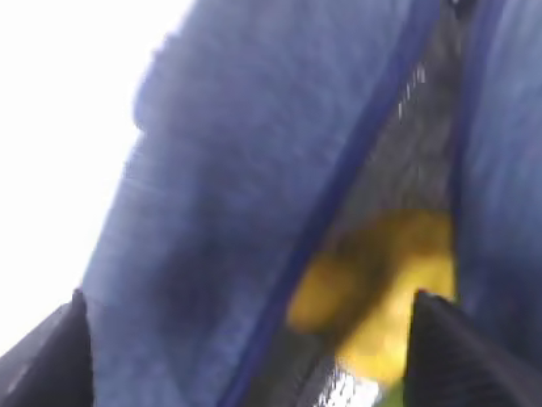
**Question:** Tell me the distance between pixel (15, 365) and pixel (1, 150).
(1) 568 mm
(2) 390 mm
**Answer:** 2

**Question:** Tell me the distance between pixel (33, 209) and pixel (80, 338).
(1) 103 mm
(2) 154 mm
(3) 228 mm
(4) 338 mm
**Answer:** 4

**Question:** Tell me the distance between pixel (415, 397) and pixel (15, 393).
(1) 271 mm
(2) 108 mm
(3) 68 mm
(4) 171 mm
**Answer:** 3

**Question:** Report the depth value at pixel (1, 150).
(1) 1648 mm
(2) 857 mm
(3) 445 mm
(4) 3171 mm
**Answer:** 3

